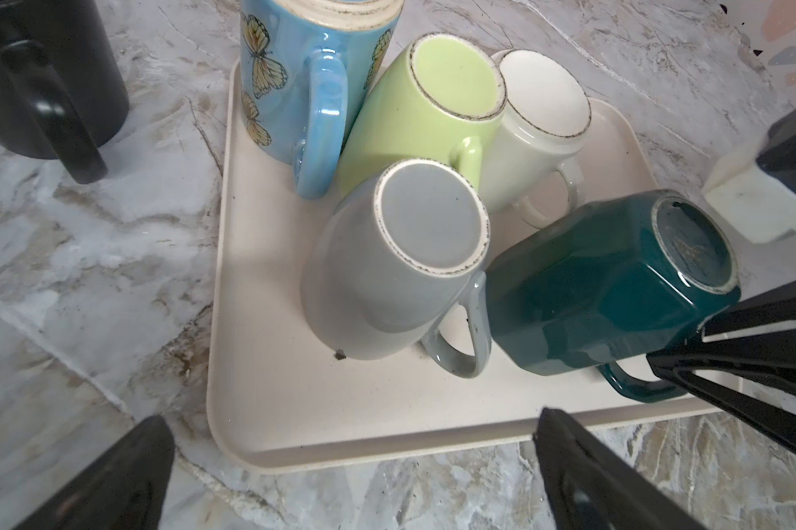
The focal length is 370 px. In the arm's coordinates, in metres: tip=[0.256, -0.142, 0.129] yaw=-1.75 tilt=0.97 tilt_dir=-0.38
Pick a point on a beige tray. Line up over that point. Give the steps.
Beige tray: pixel (348, 439)
Spot straight below the gripper: (296, 430)
Gap right in the image ~ 0.028 m
Gap up in the image ~ -0.004 m
Image right, in the arm's axes = (cos(yaw), sin(yaw)) = (cos(-1.75), sin(-1.75)) = (-0.178, -0.984)
Image up, in the arm's axes = (-sin(yaw), cos(yaw)) = (0.984, -0.178)
Move = gap right * image right + gap up * image up = 0.028 * (-0.178, -0.984) + (-0.004) * (0.984, -0.178) = (-0.009, -0.027) m
Target = tip + move = (0.256, -0.142) + (-0.009, -0.027) = (0.247, -0.169) m
Length of the move = sqrt((-0.009)**2 + (-0.027)**2) = 0.028 m
Lined up already (within 0.02 m)? 0.028 >= 0.02, so no
